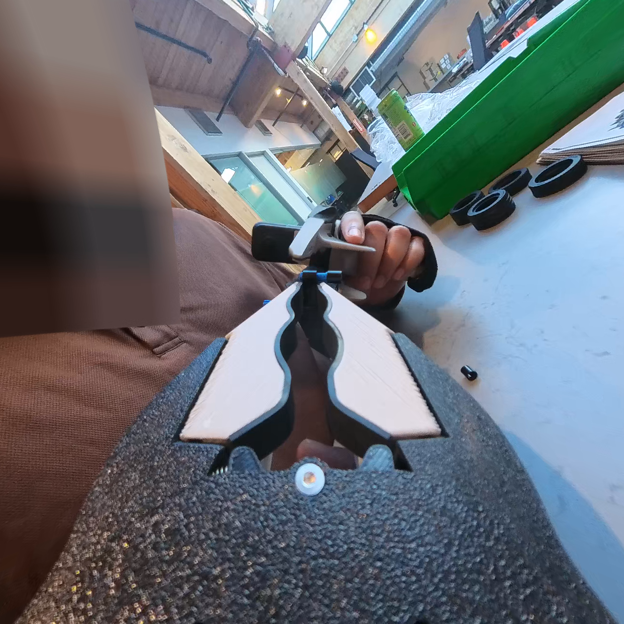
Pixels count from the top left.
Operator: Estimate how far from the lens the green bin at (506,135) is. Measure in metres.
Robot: Looks like 0.36 m.
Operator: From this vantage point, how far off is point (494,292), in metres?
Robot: Somewhere near 0.22 m.
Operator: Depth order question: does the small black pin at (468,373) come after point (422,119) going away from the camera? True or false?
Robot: False.
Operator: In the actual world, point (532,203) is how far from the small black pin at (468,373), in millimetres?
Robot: I get 225 mm.
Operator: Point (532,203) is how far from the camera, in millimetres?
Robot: Approximately 278 mm.
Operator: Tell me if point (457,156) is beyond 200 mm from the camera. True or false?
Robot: True.
